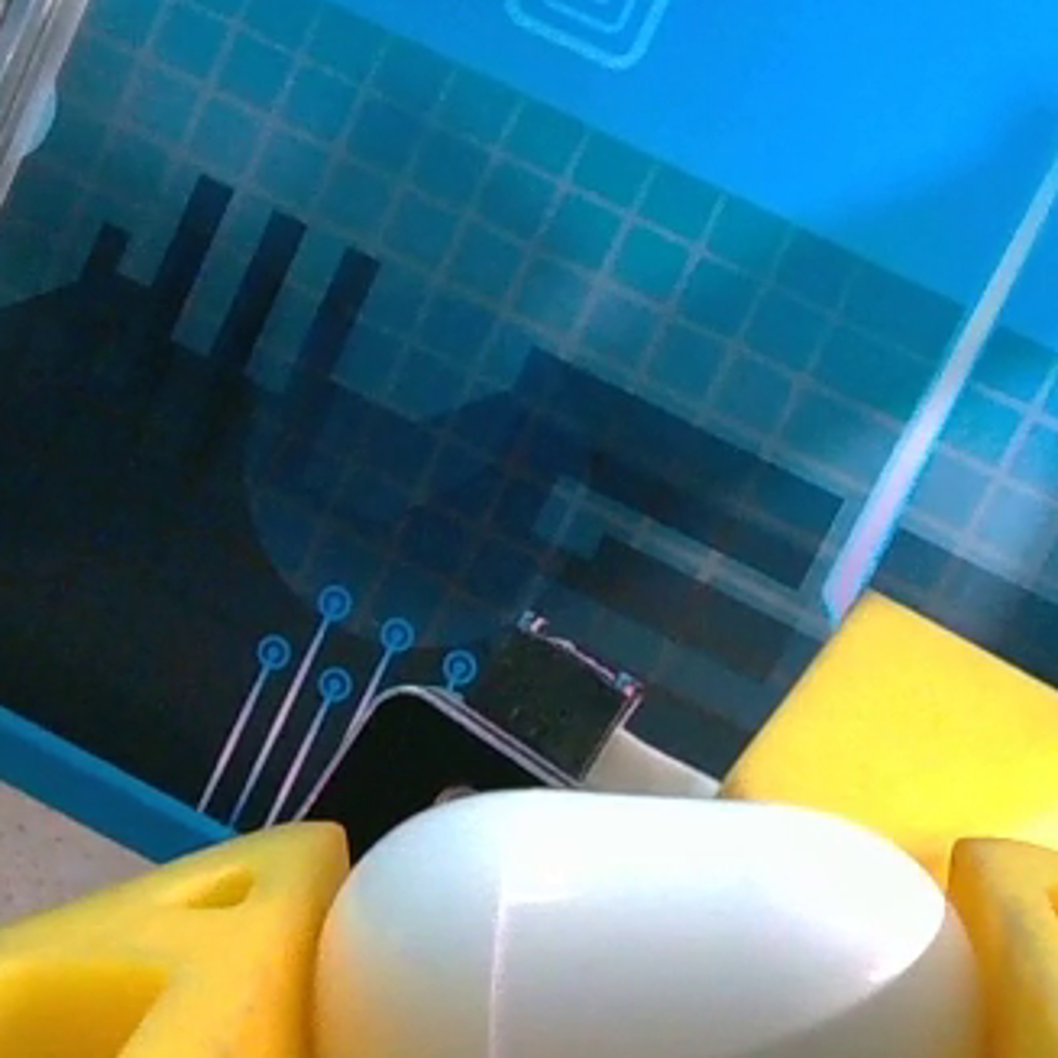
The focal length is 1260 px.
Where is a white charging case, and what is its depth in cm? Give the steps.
Pixel: (635, 969)
Endpoints: (318, 1007), (975, 1007)
Apparent span = 975 - 318 = 657 px
Physical span: about 3.9 cm
Depth = focal length * physical span / apparent span = 1260 * 3.9 / 657 = 7.5 cm
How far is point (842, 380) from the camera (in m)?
0.62
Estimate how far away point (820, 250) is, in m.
0.62
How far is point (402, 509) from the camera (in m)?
0.65
